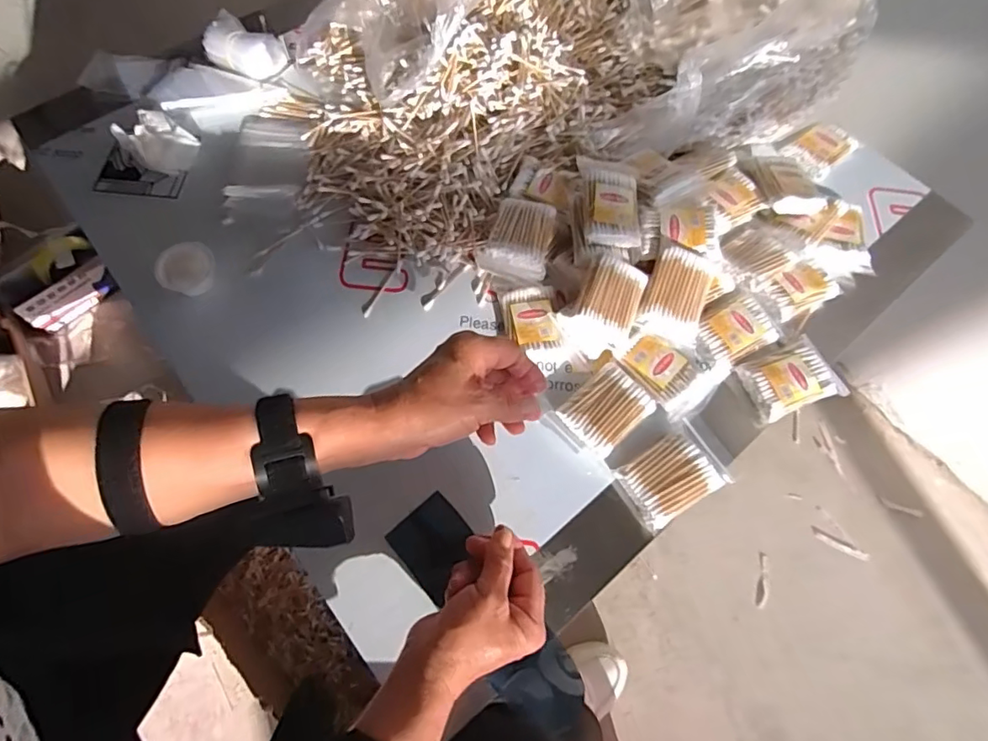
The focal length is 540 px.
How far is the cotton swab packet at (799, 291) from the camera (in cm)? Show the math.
Edges: (778, 312), (838, 283)
Actual size ≈ 6.7 cm
Size in pixels = sqrt((838 - 778)^2 + (312 - 283)^2) = 67 px
Depth = focal length * actual size / size in pixels = 540 * 6.7 / 67 = 54.0 cm
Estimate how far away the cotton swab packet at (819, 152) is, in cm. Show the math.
Edges: (779, 151), (859, 145)
Actual size ≈ 9.4 cm
Size in pixels = sqrt((859 - 779)^2 + (151 - 145)^2) = 80 px
Depth = focal length * actual size / size in pixels = 540 * 9.4 / 80 = 63.5 cm
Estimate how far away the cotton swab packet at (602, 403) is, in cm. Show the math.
Edges: (572, 444), (638, 381)
Actual size ≈ 8.3 cm
Size in pixels = sqrt((638 - 572)^2 + (444 - 381)^2) = 91 px
Depth = focal length * actual size / size in pixels = 540 * 8.3 / 91 = 49.3 cm
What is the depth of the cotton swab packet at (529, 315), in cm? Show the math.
Edges: (519, 288), (538, 349)
Actual size ≈ 6.2 cm
Size in pixels = sqrt((538 - 519)^2 + (349 - 288)^2) = 64 px
Depth = focal length * actual size / size in pixels = 540 * 6.2 / 64 = 52.3 cm
